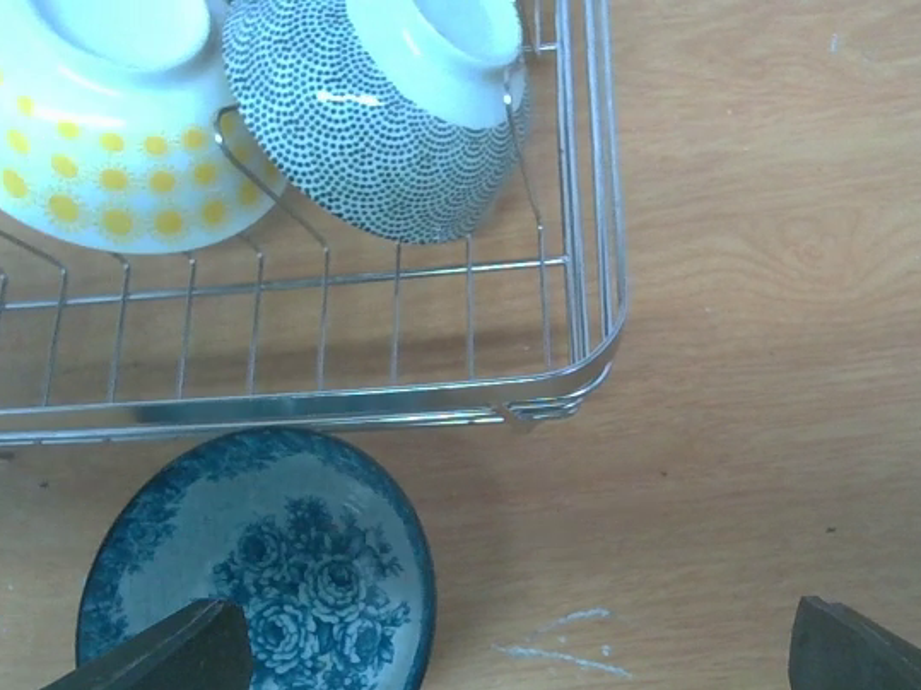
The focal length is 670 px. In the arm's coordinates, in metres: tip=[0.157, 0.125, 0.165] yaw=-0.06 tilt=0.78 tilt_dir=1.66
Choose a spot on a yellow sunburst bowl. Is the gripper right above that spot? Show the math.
Yellow sunburst bowl: pixel (99, 93)
Going straight down, the gripper lands at: (586, 634)
Offset right in the image ~ -0.143 m
Offset up in the image ~ 0.161 m
Image right, in the arm's axes = (cos(yaw), sin(yaw)) = (cos(-0.06), sin(-0.06)) = (0.998, -0.060)
Image up, in the arm's axes = (-sin(yaw), cos(yaw)) = (0.060, 0.998)
Move = offset right * image right + offset up * image up = -0.143 * (0.998, -0.060) + 0.161 * (0.060, 0.998) = (-0.133, 0.169) m
New position = tip + move = (0.157, 0.125) + (-0.133, 0.169) = (0.024, 0.294) m
Length of the move = sqrt((-0.133)**2 + 0.169**2) = 0.215 m
Lined up (within 0.02 m)? 0.215 >= 0.02, so no
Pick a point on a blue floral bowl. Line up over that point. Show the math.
Blue floral bowl: pixel (281, 521)
Going straight down, the gripper lands at: (586, 634)
Offset right in the image ~ -0.114 m
Offset up in the image ~ 0.040 m
Image right, in the arm's axes = (cos(yaw), sin(yaw)) = (cos(-0.06), sin(-0.06)) = (0.998, -0.060)
Image up, in the arm's axes = (-sin(yaw), cos(yaw)) = (0.060, 0.998)
Move = offset right * image right + offset up * image up = -0.114 * (0.998, -0.060) + 0.040 * (0.060, 0.998) = (-0.111, 0.047) m
New position = tip + move = (0.157, 0.125) + (-0.111, 0.047) = (0.046, 0.172) m
Length of the move = sqrt((-0.111)**2 + 0.047**2) = 0.121 m
Lined up to begin with (within 0.02 m)? 0.121 >= 0.02, so no
